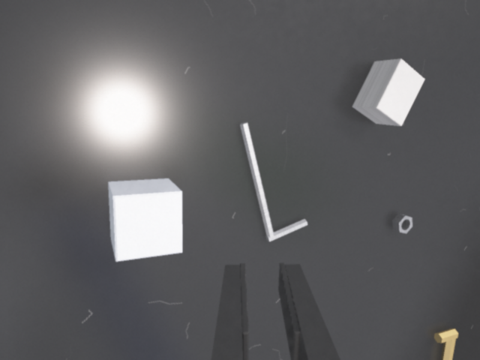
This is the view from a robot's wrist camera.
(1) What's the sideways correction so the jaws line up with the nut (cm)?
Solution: Right: 12.0 centimetres
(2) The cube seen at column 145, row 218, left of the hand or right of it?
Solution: Left
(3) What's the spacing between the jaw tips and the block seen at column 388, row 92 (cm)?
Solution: 14.8 centimetres
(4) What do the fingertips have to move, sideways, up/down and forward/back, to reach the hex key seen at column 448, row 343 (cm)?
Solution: Right: 18.1 centimetres, then down: 17.3 centimetres, then forward: 14.0 centimetres
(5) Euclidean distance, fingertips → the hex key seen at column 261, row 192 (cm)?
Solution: 9.2 centimetres
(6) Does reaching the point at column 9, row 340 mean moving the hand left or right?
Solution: Left
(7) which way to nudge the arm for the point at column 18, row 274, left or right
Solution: Left
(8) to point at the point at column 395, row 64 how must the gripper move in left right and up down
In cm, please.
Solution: Right: 8.8 centimetres, then up: 6.9 centimetres
